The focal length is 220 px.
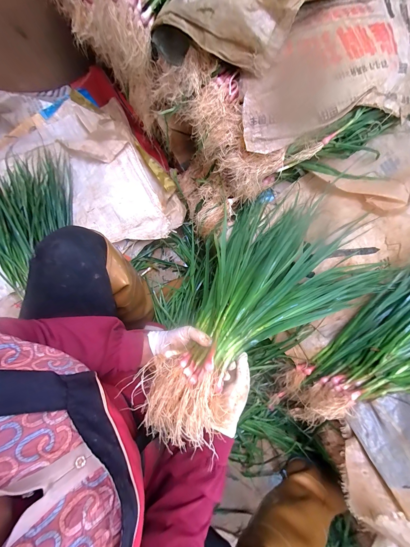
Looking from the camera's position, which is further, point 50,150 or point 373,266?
point 50,150

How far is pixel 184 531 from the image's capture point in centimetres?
28.8

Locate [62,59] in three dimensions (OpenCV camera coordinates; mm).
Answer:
(-539, -810, 845)

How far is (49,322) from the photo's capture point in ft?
1.16

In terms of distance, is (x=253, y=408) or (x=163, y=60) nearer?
(x=163, y=60)

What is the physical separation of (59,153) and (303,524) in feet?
3.96

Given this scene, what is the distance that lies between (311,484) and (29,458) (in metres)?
0.66

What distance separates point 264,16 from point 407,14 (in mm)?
431

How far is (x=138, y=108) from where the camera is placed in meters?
0.70

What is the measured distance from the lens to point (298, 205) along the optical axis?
0.61m

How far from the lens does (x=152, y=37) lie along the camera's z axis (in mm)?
505

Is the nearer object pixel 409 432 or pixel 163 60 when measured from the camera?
pixel 409 432

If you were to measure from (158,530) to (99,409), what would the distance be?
7.61 inches

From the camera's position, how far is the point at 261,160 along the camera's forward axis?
1.607 feet

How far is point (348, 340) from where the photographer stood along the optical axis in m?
0.54

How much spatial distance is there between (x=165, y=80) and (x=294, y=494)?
1029 millimetres

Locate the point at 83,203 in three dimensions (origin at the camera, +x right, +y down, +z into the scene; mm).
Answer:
(-413, -236, 756)

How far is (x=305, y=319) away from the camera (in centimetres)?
44.4

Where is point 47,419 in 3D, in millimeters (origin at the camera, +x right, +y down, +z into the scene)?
(-149, 139, 212)

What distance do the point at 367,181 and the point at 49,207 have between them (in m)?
0.96

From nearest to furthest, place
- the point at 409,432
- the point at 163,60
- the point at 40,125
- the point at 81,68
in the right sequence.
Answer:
the point at 409,432 → the point at 163,60 → the point at 40,125 → the point at 81,68

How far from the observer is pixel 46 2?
22.76 inches

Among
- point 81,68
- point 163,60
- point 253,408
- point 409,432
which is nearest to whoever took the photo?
point 409,432
